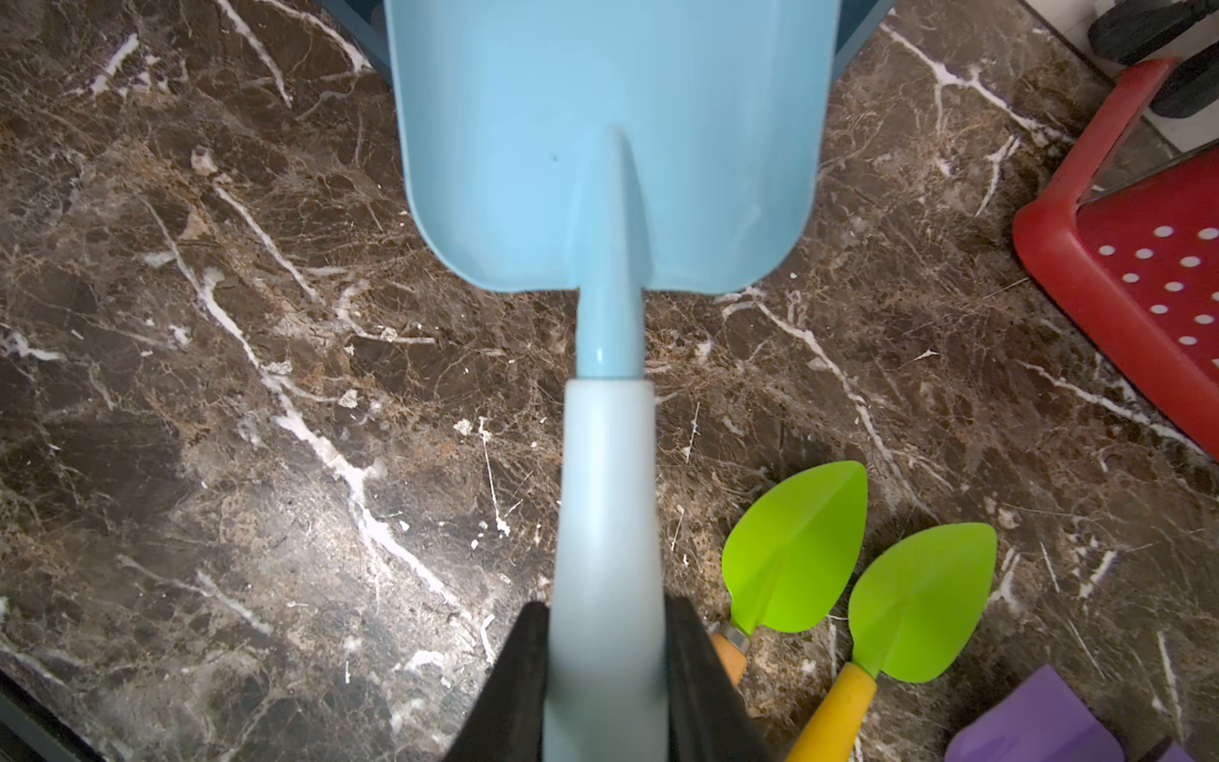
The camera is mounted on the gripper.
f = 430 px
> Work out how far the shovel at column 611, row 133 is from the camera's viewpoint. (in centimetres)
I'd say 8.9 cm.
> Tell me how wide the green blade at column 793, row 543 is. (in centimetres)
Best guess: 8.1 cm.
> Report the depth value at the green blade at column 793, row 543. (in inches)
The depth is 9.9 in.
